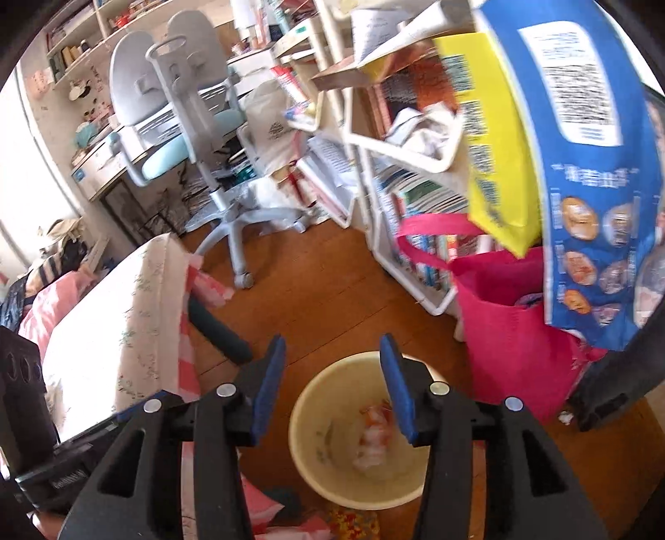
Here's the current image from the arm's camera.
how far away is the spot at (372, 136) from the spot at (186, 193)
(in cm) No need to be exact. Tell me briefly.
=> roughly 127 cm
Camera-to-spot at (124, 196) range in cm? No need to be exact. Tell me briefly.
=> Looks like 113 cm.
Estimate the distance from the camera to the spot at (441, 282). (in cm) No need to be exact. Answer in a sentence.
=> I'd estimate 55 cm.
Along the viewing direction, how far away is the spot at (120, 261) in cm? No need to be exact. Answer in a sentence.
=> The camera is 98 cm from the spot at (120, 261).
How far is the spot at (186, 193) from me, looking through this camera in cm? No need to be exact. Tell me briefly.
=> Looks like 126 cm.
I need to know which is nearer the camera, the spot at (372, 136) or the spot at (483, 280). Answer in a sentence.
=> The spot at (483, 280) is nearer.
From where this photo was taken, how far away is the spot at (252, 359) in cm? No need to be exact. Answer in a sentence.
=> The spot at (252, 359) sits about 66 cm away.
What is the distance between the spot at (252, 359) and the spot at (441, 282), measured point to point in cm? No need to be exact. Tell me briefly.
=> Best guess: 53 cm.
